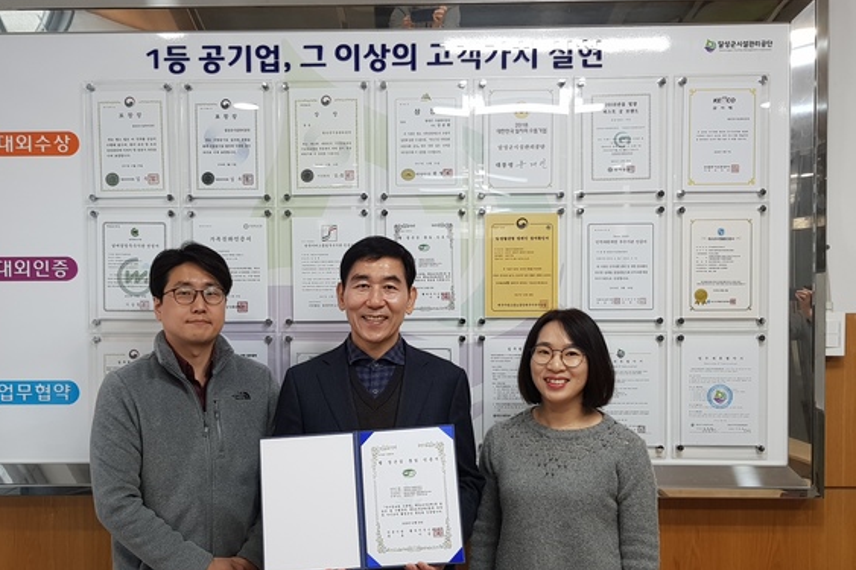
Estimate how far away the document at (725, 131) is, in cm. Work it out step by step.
Edges: (721, 87), (721, 189)
True size ≈ 28.2 cm
Apparent size = 189 − 87 = 102 px
Focal length ≈ 730 px
Depth = focal length × true size ÷ apparent size = 730 × 28.2 ÷ 102 = 201.8 cm
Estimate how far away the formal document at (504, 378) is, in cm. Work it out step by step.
Edges: (488, 335), (488, 428)
True size ≈ 26.1 cm
Apparent size = 428 − 335 = 93 px
Depth = focal length × true size ÷ apparent size = 730 × 26.1 ÷ 93 = 204.9 cm
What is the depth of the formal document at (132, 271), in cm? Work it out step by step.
Edges: (134, 220), (134, 313)
True size ≈ 26.2 cm
Apparent size = 313 − 220 = 93 px
Depth = focal length × true size ÷ apparent size = 730 × 26.2 ÷ 93 = 205.7 cm
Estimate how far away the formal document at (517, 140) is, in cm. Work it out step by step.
Edges: (522, 88), (520, 193)
True size ≈ 29.3 cm
Apparent size = √((522 − 520)² + (193 − 88)²) = 105 px
Depth = focal length × true size ÷ apparent size = 730 × 29.3 ÷ 105 = 203.7 cm
